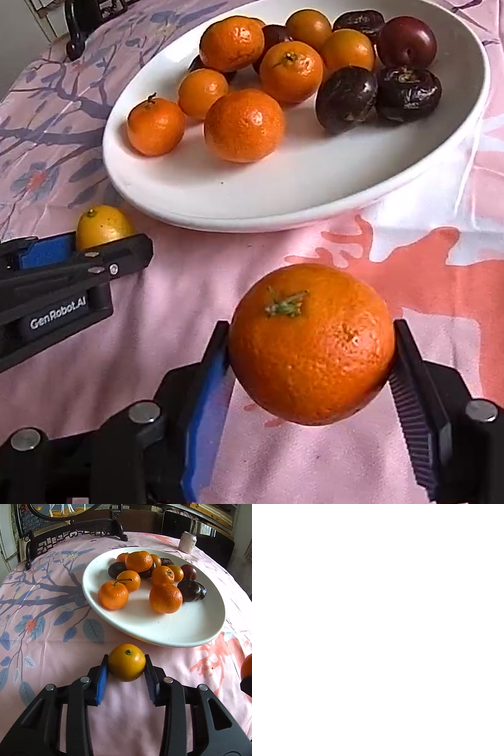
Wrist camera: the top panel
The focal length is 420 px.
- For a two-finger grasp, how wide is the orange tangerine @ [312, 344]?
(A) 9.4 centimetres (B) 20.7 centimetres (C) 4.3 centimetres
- (C) 4.3 centimetres
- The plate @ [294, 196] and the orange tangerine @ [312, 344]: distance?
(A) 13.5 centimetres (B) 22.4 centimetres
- (A) 13.5 centimetres
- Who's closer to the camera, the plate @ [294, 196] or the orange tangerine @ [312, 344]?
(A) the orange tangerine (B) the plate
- (A) the orange tangerine
